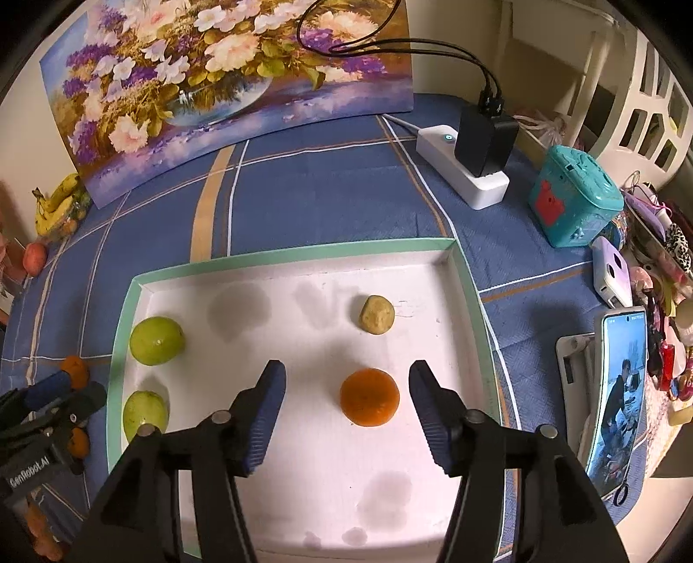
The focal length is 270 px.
**Question:** Does the camera see the spot at pixel (x=514, y=412) at a greater distance than the spot at pixel (x=385, y=520)? Write 1 for yes and 0 for no.
**Answer:** 1

**Question:** How far is the spot at pixel (x=127, y=303) from me, looking through this camera, in inches? A rough figure will do.
**Answer:** I'd estimate 7 in.

**Question:** Kindly provide the distance between the spot at pixel (x=514, y=412) and the spot at pixel (x=385, y=520). Give it in inches. A rough figure will do.
**Answer:** About 5 in apart.

**Question:** distance camera the spot at pixel (x=276, y=342)
Give it in inches. A rough figure will do.
**Answer:** Somewhere near 7 in.

